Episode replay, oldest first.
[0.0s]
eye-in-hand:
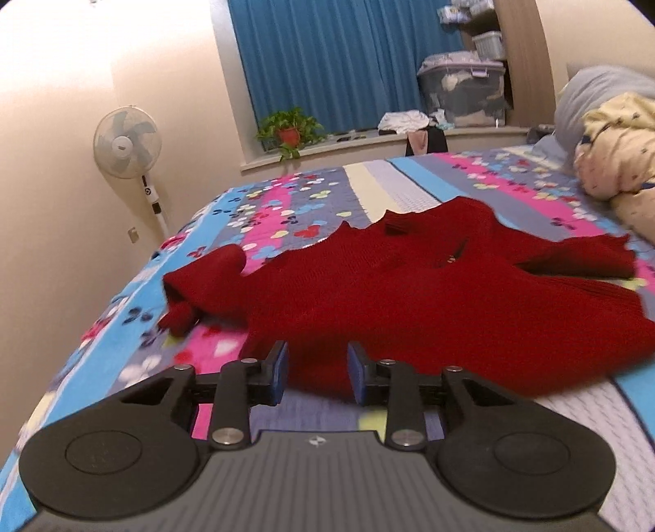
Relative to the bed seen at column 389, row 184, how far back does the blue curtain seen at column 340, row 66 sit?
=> 1.03 m
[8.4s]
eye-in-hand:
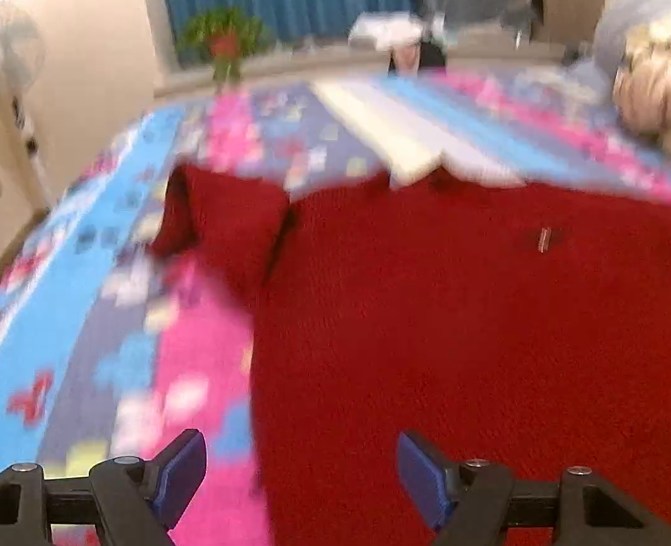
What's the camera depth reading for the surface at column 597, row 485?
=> 0.08 m
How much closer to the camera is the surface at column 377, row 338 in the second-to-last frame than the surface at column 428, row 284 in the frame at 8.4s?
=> 0.13 m
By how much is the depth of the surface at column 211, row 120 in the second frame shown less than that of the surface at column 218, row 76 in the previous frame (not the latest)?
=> 0.31 m
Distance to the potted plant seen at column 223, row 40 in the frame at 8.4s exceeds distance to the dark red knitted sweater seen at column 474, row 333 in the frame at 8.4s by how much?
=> 1.57 m
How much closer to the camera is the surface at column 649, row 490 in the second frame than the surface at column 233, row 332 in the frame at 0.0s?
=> 0.19 m
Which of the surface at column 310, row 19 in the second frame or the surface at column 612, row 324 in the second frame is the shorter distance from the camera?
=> The surface at column 612, row 324 in the second frame
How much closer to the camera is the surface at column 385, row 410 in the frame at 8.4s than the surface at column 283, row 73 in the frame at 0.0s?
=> 1.70 m
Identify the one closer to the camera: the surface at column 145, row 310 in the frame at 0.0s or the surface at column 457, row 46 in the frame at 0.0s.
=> The surface at column 145, row 310 in the frame at 0.0s
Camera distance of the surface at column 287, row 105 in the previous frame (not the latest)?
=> 2.14 m
